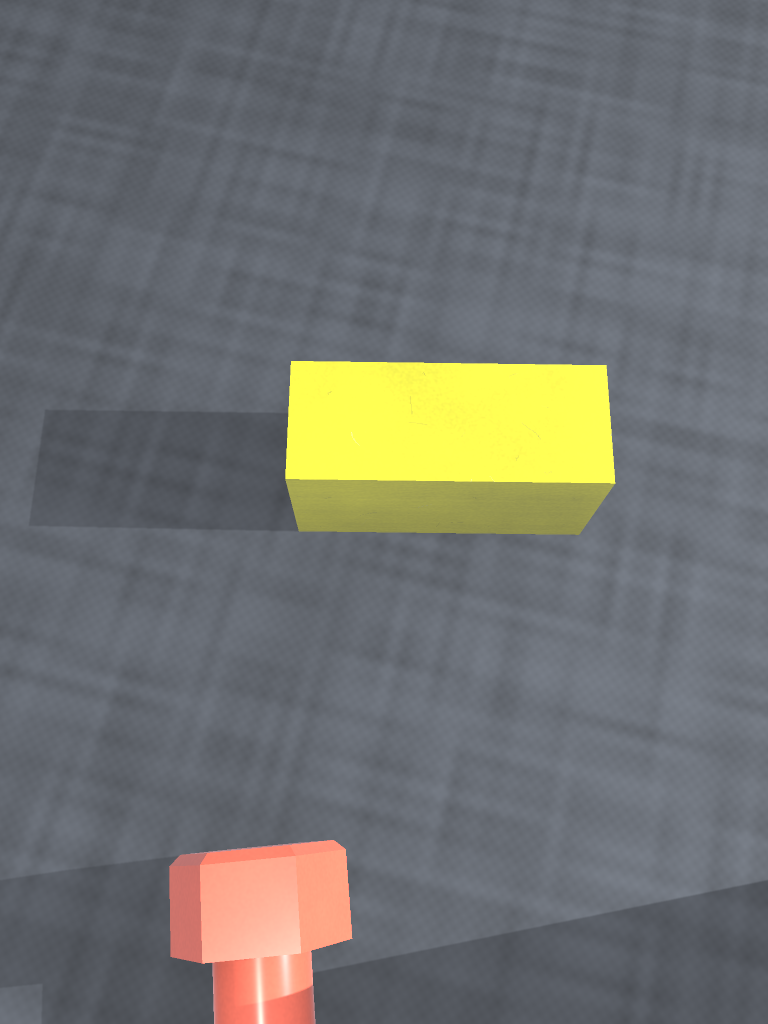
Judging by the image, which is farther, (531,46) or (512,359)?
(531,46)

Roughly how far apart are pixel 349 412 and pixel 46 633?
91 mm

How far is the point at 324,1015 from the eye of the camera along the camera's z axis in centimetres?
19.3

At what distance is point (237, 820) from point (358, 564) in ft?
0.213

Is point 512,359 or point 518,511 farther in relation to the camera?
point 512,359

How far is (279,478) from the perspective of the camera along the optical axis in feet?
0.760

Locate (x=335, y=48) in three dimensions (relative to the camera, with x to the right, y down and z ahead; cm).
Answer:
(-1.5, -13.9, 27.6)

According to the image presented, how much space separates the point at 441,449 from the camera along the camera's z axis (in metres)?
0.195

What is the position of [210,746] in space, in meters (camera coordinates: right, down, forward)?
(-0.040, 0.054, 0.210)

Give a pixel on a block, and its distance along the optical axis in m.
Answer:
(448,447), 0.196 m

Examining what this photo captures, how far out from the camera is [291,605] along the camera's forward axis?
22.1 cm

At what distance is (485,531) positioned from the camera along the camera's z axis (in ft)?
0.741

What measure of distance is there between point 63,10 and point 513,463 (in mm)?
207

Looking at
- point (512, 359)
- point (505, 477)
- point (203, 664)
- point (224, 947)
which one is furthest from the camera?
point (512, 359)

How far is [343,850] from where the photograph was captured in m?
0.188

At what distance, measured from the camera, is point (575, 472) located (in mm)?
194

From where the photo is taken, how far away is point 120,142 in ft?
0.867

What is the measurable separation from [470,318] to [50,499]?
0.118m
